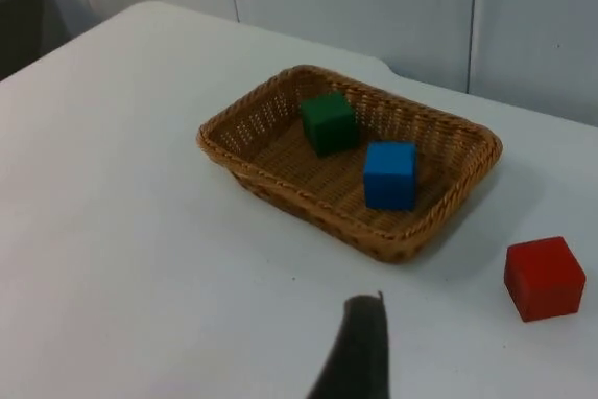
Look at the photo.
The width of the red cube is 6.7cm.
Going straight from the basket at column 314, row 201 to the red cube at column 543, row 277 covers 21.2cm.
